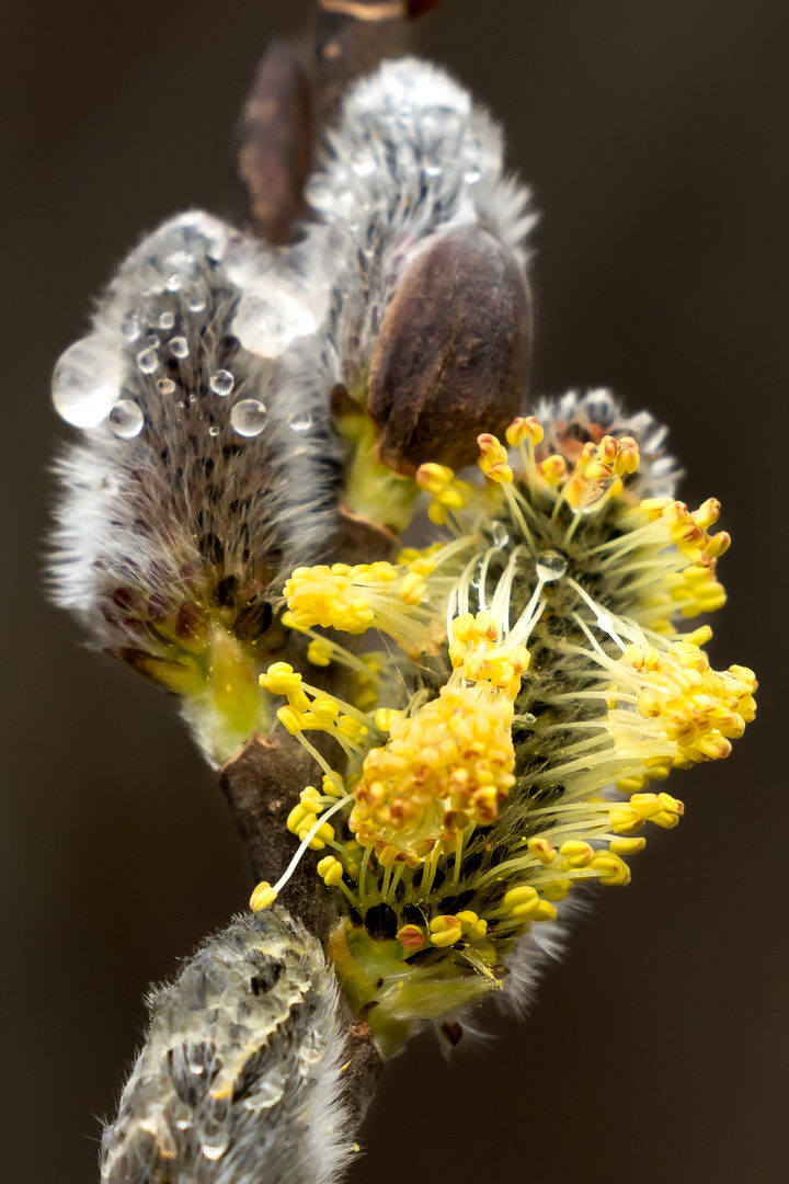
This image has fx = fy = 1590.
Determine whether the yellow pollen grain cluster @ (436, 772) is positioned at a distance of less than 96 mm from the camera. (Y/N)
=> Y.
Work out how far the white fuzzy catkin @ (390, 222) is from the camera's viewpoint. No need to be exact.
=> About 59 mm.
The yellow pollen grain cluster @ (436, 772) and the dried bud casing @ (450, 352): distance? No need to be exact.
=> About 16 mm.
